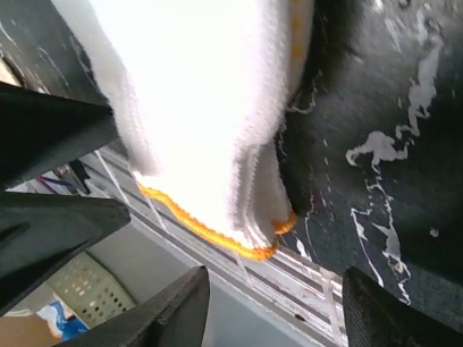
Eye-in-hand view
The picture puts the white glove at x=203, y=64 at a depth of 11.5 centimeters.
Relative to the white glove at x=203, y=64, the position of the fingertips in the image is lower.
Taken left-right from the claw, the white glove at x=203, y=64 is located 1.8 centimeters left.
